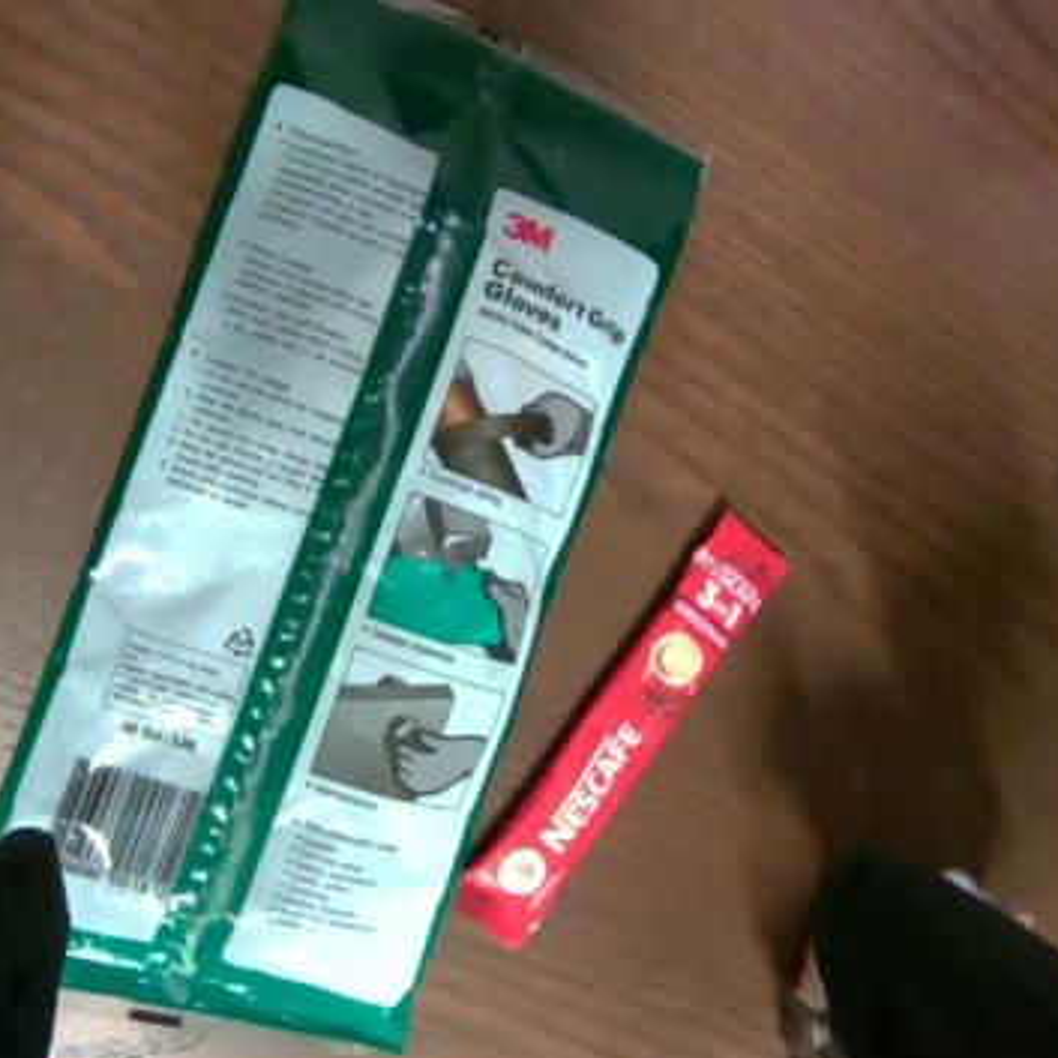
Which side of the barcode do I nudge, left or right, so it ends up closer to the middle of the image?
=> left
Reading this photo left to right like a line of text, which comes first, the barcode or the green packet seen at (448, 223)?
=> the barcode
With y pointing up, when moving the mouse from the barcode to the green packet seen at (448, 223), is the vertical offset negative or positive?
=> positive
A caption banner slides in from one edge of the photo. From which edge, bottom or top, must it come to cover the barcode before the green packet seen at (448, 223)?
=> bottom
